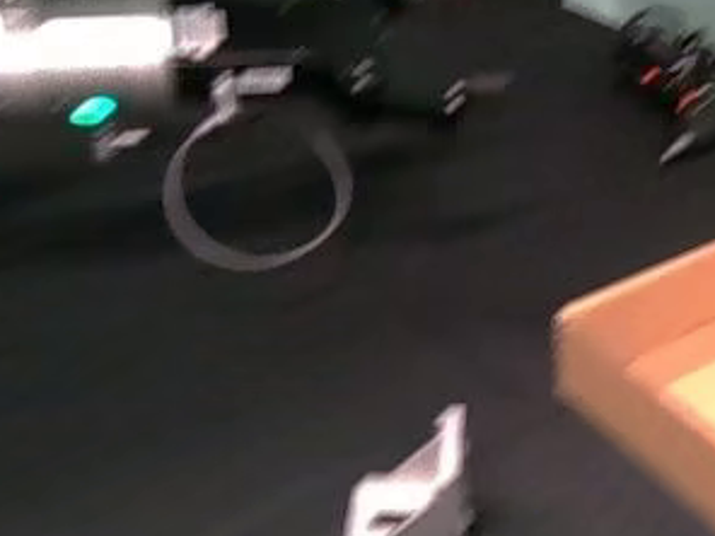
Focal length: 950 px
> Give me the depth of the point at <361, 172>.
57.9 centimetres
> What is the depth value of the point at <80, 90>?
41.9 centimetres
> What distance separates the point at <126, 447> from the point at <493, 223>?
22.5 centimetres
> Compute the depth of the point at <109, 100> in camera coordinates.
42.6 centimetres
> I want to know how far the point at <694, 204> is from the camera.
51.4 centimetres
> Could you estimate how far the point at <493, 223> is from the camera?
51.5 centimetres
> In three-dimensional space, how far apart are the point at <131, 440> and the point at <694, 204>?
31.8 centimetres
